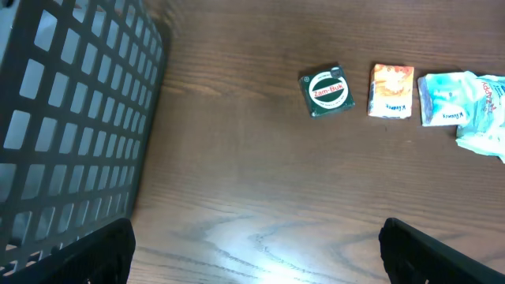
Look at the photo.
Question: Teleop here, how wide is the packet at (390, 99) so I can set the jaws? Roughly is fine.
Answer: 0.06 m

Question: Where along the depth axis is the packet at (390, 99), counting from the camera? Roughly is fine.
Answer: 0.36 m

